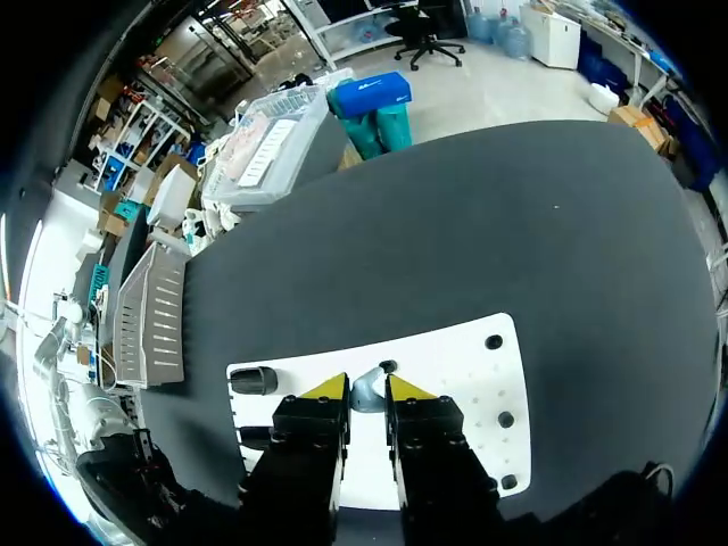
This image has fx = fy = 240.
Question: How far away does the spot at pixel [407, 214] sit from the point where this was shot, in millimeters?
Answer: Estimated at 214 mm.

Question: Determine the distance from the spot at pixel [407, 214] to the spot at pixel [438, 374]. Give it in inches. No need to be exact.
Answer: ~6 in

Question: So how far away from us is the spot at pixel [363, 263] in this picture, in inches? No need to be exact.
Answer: It's 9 in away.

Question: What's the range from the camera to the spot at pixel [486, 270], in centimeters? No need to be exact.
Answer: Roughly 18 cm.

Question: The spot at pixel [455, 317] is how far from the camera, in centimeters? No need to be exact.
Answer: Roughly 18 cm from the viewpoint.

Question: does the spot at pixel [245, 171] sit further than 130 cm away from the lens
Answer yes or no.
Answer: No

